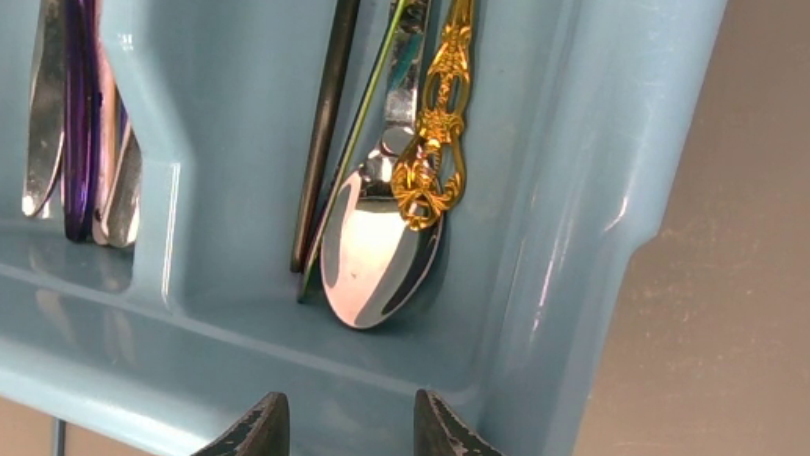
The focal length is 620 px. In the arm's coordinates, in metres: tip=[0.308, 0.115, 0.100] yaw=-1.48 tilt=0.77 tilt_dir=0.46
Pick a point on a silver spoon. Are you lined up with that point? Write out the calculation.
Silver spoon: at (375, 260)
Where the gripper would land if lowered straight down: (408, 358)
Gap right in the picture ≈ -0.014 m
Gap up in the picture ≈ 0.030 m
Picture right, in the arm's axes = (cos(yaw), sin(yaw)) = (cos(-1.48), sin(-1.48)) = (0.091, -0.996)
Picture up, in the arm's axes = (-sin(yaw), cos(yaw)) = (0.996, 0.091)
Move = gap right · picture right + gap up · picture up = -0.014 · (0.091, -0.996) + 0.030 · (0.996, 0.091) = (0.029, 0.017) m
New position = tip + move = (0.308, 0.115) + (0.029, 0.017) = (0.337, 0.132) m
Length of the move = √(0.029² + 0.017²) = 0.034 m
Lined up (within 0.02 m)? 0.034 ≥ 0.02, so no
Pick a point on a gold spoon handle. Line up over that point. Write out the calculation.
Gold spoon handle: at (423, 198)
Where the gripper would land if lowered straight down: (408, 358)
Gap right in the picture ≈ 0.001 m
Gap up in the picture ≈ 0.051 m
Picture right, in the arm's axes = (cos(yaw), sin(yaw)) = (cos(-1.48), sin(-1.48)) = (0.091, -0.996)
Picture up, in the arm's axes = (-sin(yaw), cos(yaw)) = (0.996, 0.091)
Move = gap right · picture right + gap up · picture up = 0.001 · (0.091, -0.996) + 0.051 · (0.996, 0.091) = (0.051, 0.004) m
New position = tip + move = (0.308, 0.115) + (0.051, 0.004) = (0.359, 0.119) m
Length of the move = √(0.051² + 0.004²) = 0.051 m
Lined up before moving (within 0.02 m)? 0.051 ≥ 0.02, so no
